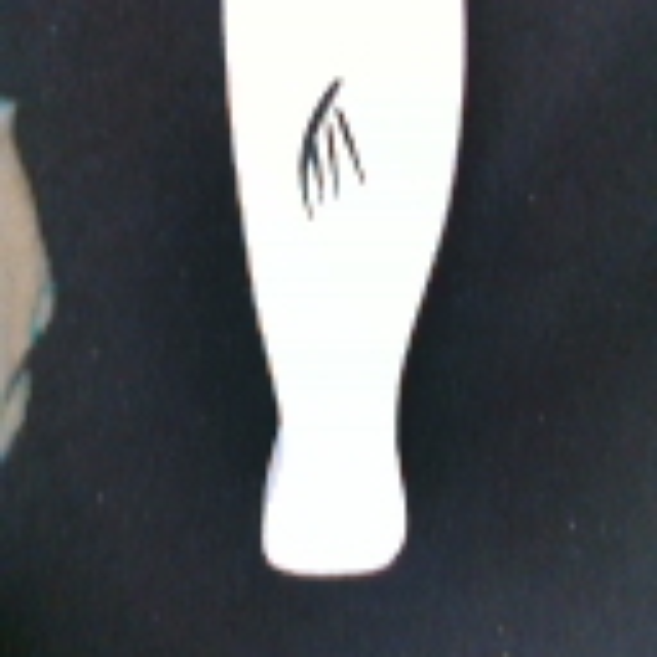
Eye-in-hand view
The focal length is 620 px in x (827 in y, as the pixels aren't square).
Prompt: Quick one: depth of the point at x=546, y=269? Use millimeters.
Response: 96 mm.

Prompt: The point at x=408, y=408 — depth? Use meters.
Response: 0.109 m.

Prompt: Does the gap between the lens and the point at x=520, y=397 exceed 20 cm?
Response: No.

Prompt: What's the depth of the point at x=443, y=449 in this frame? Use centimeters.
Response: 11.1 cm.

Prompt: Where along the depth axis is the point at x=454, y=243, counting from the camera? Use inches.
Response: 3.8 in.

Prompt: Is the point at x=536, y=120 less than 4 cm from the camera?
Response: No.

